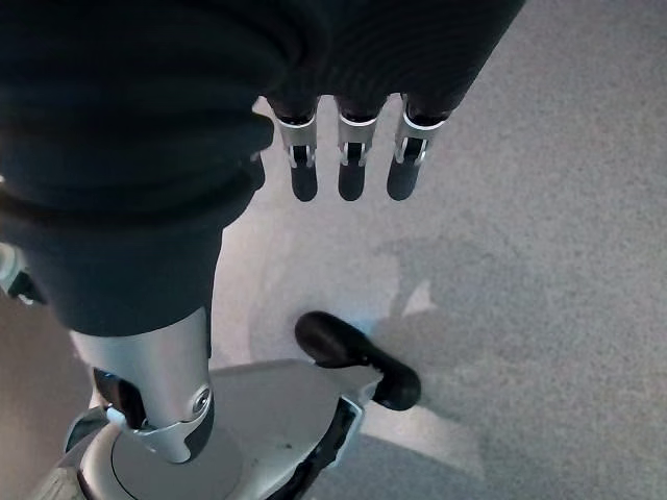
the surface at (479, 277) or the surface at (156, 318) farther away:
the surface at (479, 277)
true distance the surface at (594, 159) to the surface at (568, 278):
156 mm
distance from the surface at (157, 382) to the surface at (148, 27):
91 mm
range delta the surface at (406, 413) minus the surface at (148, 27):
404 mm
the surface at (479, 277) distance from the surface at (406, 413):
209 mm
